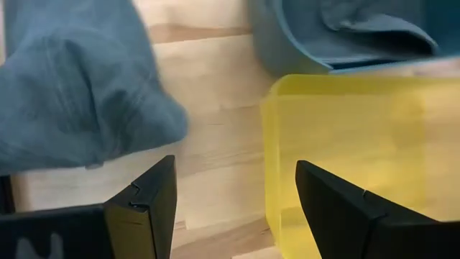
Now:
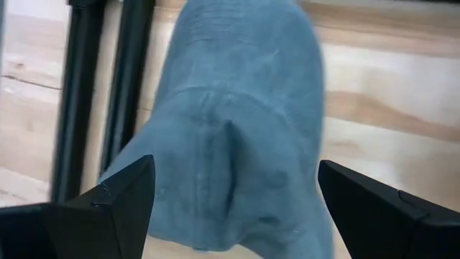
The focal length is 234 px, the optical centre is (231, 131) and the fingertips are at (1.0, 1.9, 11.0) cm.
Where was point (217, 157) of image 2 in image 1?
[67, 68]
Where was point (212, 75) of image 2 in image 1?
[45, 23]
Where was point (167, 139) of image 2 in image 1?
[20, 66]
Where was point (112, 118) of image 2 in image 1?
out of view
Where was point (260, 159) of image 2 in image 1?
[96, 57]
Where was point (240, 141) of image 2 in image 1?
[79, 50]
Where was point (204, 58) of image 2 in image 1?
[34, 14]
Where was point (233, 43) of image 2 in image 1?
out of view
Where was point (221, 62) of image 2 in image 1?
[48, 13]
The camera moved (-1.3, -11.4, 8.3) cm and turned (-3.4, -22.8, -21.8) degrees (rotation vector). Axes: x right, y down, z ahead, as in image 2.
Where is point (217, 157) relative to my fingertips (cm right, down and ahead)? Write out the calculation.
Match in image 1: (67, 68)
Lens distortion: small
Without the rotation = (67, 68) rotated by (3.4, 22.8, 21.8) degrees = (208, 30)
Parallax in y = 30 - 157 = -127 px
Pixels from centre = 30 - 131 = -101 px
Depth = (focal length * move down - pixels from centre * move ahead) / parallax = (234 * (-11.4) - (-101) * 8.3) / (-127) = (-2667.6 - (-838.3)) / (-127) = -1829.3 / (-127) = 14.4 cm
Right of the camera = (x - centre x) * depth / focal length = (217 - 231) * 14.4 / 234 = -0.9 cm
Down from the camera = (y - centre y) * depth / focal length = (157 - 131) * 14.4 / 234 = 1.6 cm
Offset = (right, down, depth) - fingertips = (-0.9, 1.6, 14.4) - (1.0, 1.9, 11.0) = (-1.9, -0.3, 3.4) cm
If I closed now, would that point be between the fingertips? no
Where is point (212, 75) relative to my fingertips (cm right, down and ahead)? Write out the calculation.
Match in image 1: (45, 23)
Lens distortion: small
Without the rotation = (45, 23) rotated by (3.4, 22.8, 21.8) degrees = (205, -13)
Parallax in y = -13 - 75 = -88 px
Pixels from centre = -13 - 131 = -144 px
Depth = (focal length * move down - pixels from centre * move ahead) / parallax = (234 * (-11.4) - (-144) * 8.3) / (-88) = (-2667.6 - (-1195.2)) / (-88) = -1472.4 / (-88) = 16.7 cm
Right of the camera = (x - centre x) * depth / focal length = (212 - 231) * 16.7 / 234 = -1.4 cm
Down from the camera = (y - centre y) * depth / focal length = (75 - 131) * 16.7 / 234 = -4.0 cm
Offset = (right, down, depth) - fingertips = (-1.4, -4.0, 16.7) - (1.0, 1.9, 11.0) = (-2.4, -5.9, 5.7) cm
If I closed now, would that point be between the fingertips? no
